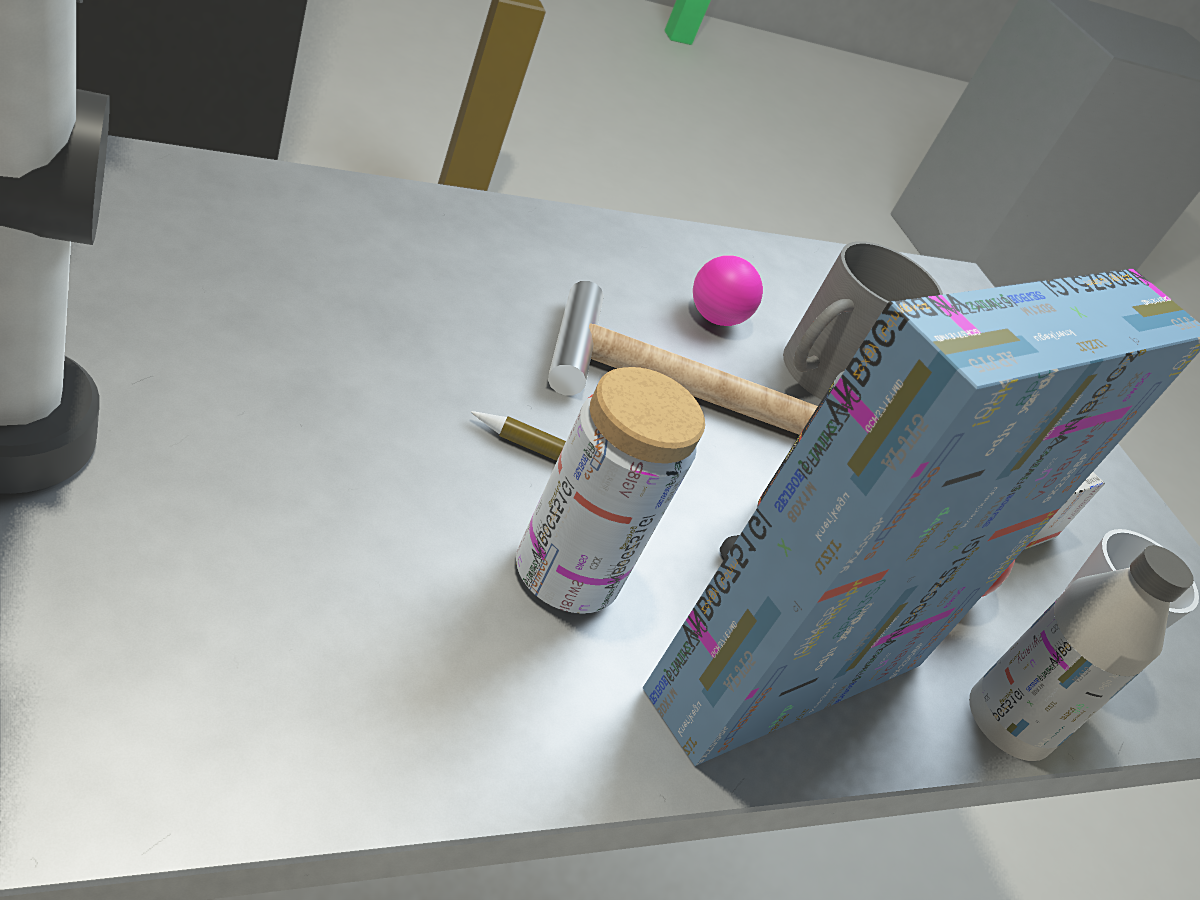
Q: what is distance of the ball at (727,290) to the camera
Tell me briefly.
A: About 905 millimeters from the camera.
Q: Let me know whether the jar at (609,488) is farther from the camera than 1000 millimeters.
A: no
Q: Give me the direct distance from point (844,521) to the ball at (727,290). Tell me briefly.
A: Approximately 428 millimeters.
